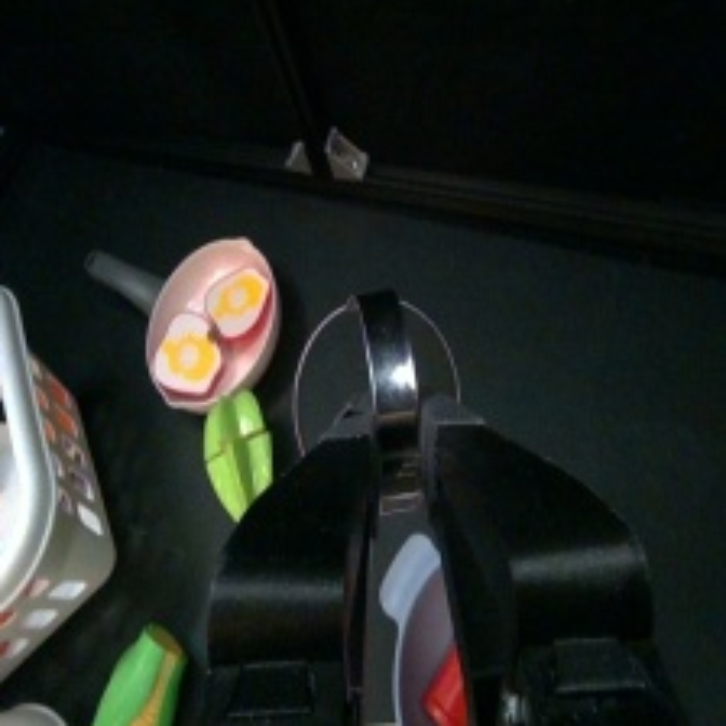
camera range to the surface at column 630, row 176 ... 14.9 in
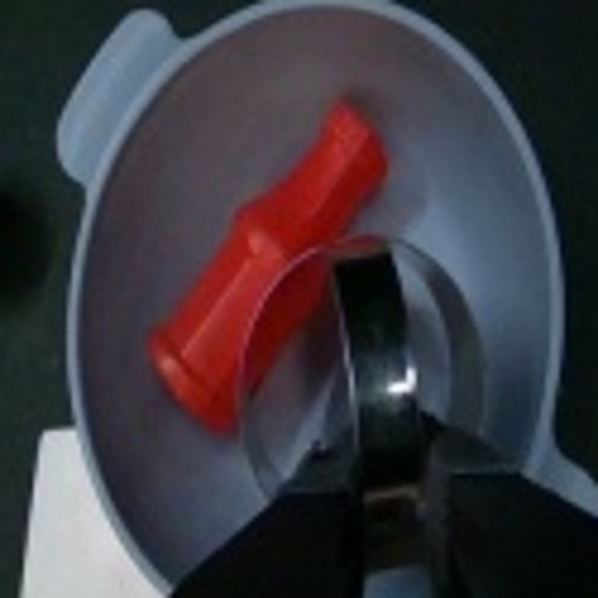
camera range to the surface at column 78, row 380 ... 7.2 in
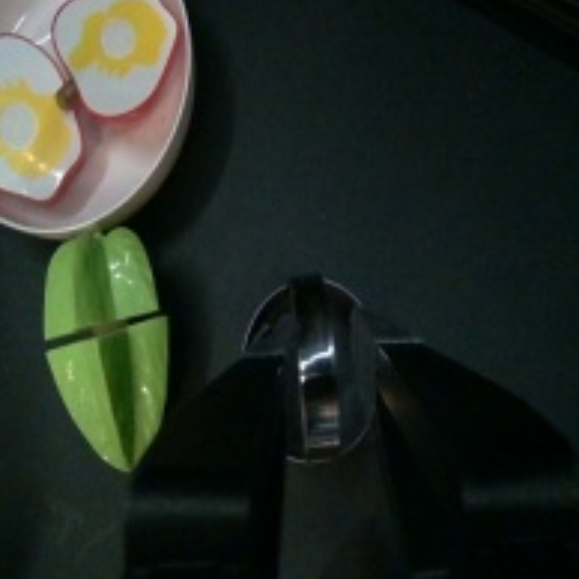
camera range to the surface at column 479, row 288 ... 8.7 in
